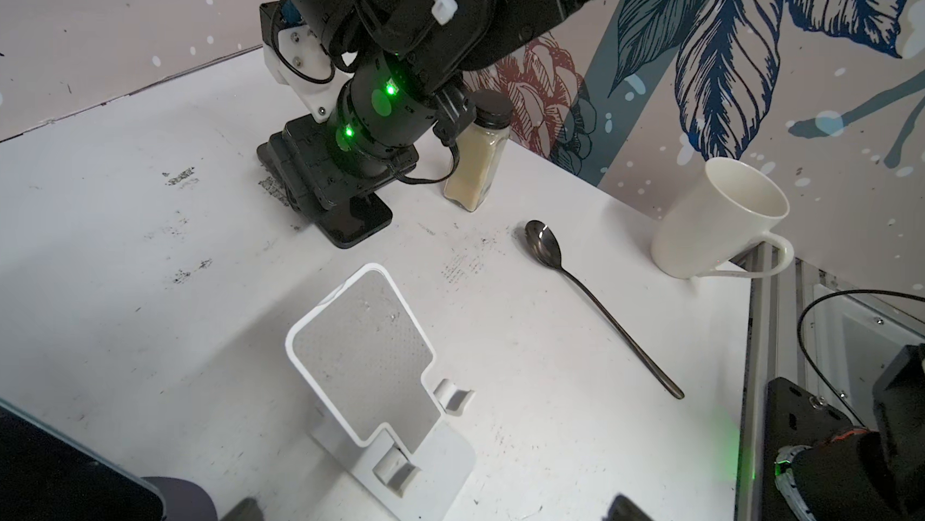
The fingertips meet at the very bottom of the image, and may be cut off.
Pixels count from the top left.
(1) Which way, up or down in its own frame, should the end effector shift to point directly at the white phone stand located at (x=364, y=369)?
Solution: Shift down.
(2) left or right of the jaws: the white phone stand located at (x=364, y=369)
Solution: Hmm, left.
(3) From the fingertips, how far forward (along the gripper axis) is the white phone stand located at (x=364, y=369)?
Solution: That'd be 8.9 cm.
